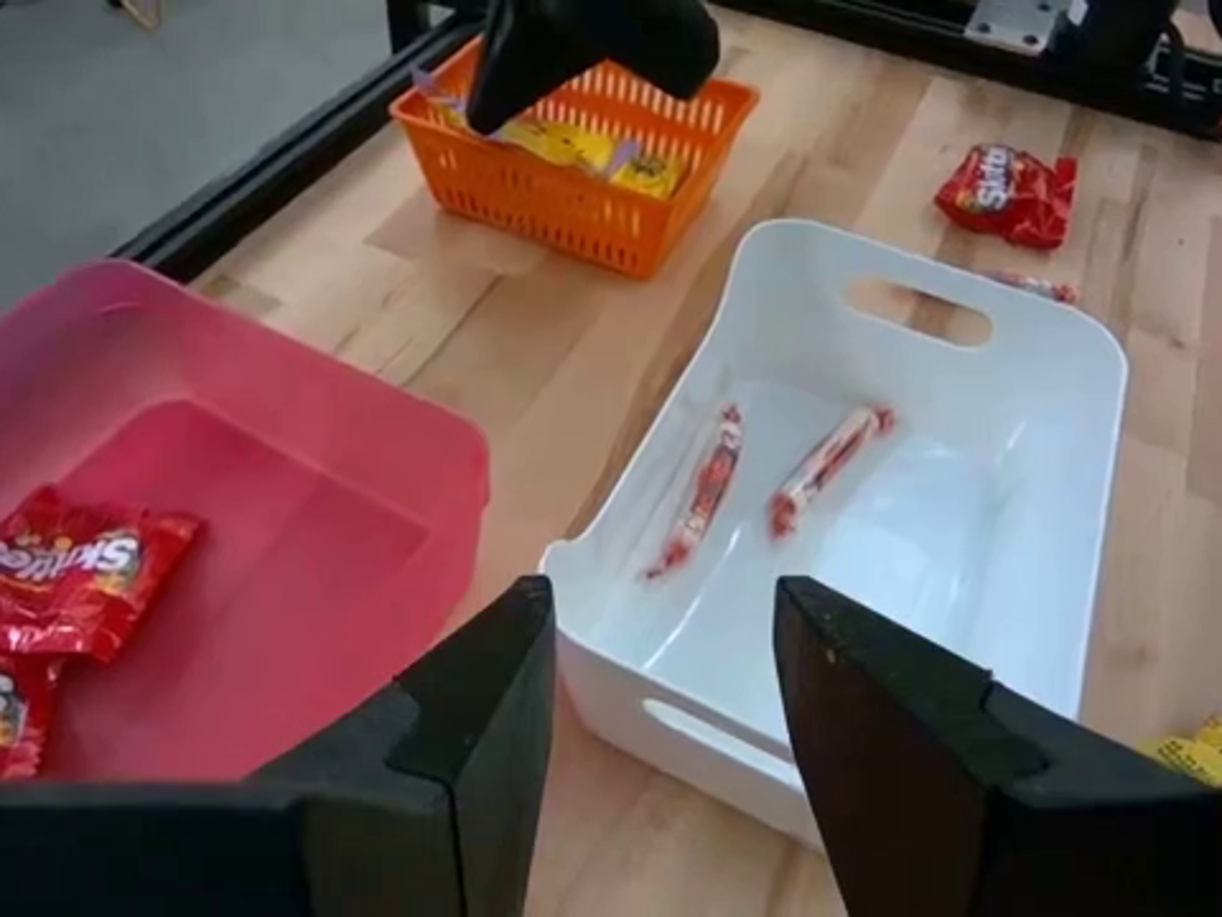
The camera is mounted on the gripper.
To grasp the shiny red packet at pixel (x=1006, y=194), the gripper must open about 2.5 inches.
